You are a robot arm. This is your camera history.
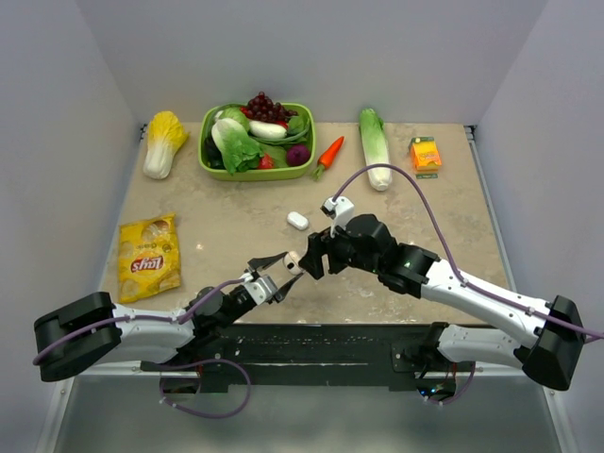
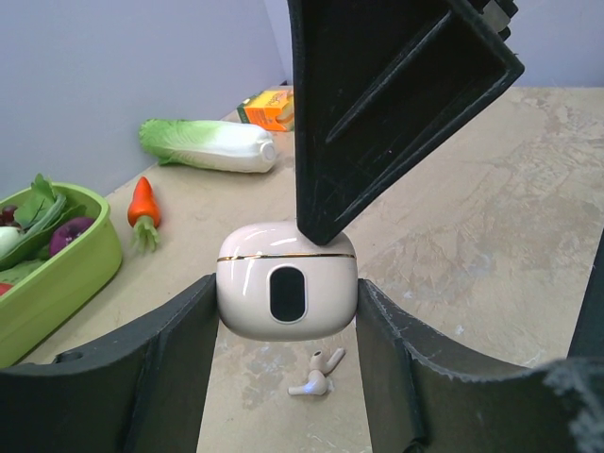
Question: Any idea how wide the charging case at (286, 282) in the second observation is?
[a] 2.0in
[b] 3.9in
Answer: a

